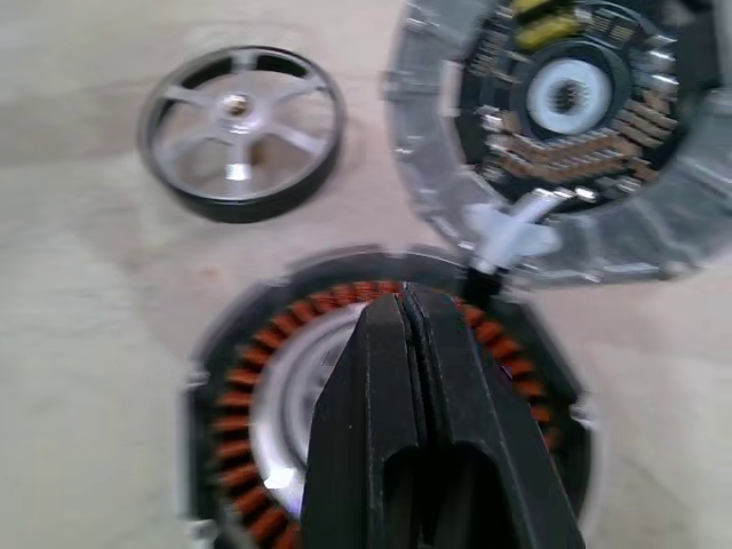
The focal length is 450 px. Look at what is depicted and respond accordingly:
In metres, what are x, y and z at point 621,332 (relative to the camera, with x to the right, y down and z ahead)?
(0.083, 0.019, 0.144)

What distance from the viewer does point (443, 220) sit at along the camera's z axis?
0.125 m

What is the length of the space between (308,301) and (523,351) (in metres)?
0.060

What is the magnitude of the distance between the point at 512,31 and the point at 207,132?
128 millimetres

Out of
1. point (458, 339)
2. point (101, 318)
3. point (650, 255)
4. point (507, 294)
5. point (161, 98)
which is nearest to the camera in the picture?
point (458, 339)

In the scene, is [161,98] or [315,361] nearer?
[315,361]

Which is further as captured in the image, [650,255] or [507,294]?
[507,294]

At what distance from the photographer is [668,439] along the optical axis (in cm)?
12.2

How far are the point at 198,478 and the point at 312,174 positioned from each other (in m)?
0.122

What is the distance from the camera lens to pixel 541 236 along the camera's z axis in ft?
0.366

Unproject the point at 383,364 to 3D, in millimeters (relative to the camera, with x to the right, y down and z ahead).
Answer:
(3, 13, 66)

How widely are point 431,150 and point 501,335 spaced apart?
0.174ft

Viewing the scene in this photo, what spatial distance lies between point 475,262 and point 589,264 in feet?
0.092

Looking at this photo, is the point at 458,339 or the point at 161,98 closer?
the point at 458,339

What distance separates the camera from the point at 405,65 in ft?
0.389

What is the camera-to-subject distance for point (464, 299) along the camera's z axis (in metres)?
0.128

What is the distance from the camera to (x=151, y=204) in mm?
200

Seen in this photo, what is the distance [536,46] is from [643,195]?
0.042 metres

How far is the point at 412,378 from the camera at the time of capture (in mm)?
66

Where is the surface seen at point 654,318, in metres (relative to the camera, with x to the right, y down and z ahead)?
(0.096, 0.015, 0.146)

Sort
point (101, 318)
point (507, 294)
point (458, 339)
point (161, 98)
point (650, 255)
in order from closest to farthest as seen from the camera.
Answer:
point (458, 339), point (650, 255), point (507, 294), point (101, 318), point (161, 98)

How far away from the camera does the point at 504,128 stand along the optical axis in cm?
11.4

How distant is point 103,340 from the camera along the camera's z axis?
0.510 ft
